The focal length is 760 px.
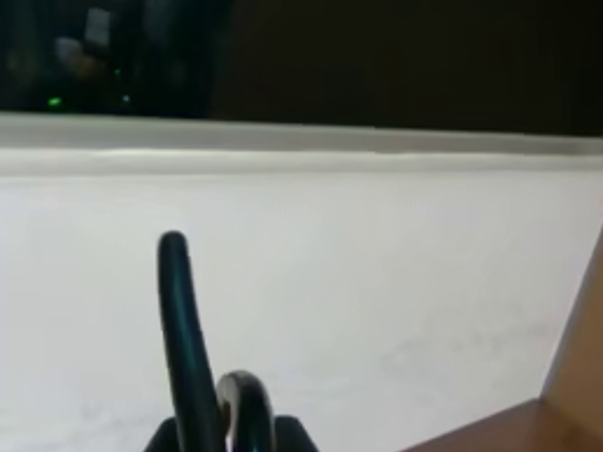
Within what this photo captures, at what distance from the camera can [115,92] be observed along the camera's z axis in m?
0.531

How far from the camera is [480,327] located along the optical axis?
93.5cm

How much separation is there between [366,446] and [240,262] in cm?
35.9

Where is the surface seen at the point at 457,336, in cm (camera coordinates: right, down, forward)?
(17.7, 12.7, 90.2)

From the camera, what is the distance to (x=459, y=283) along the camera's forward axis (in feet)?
2.808

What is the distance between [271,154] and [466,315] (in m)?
0.409

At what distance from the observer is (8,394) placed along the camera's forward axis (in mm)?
499

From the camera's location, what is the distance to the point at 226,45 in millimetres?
582

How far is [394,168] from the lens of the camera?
69.3 centimetres

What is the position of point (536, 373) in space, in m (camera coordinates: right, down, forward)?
(0.328, 0.207, 1.110)

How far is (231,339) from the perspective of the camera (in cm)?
63.4

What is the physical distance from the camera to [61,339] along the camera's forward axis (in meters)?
0.511

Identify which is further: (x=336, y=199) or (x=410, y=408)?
(x=410, y=408)

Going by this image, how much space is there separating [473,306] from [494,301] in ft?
0.146

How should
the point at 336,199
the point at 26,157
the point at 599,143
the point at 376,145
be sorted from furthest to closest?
the point at 599,143
the point at 376,145
the point at 336,199
the point at 26,157

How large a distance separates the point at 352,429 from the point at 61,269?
1.444 feet

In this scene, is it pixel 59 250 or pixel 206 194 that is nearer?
pixel 59 250
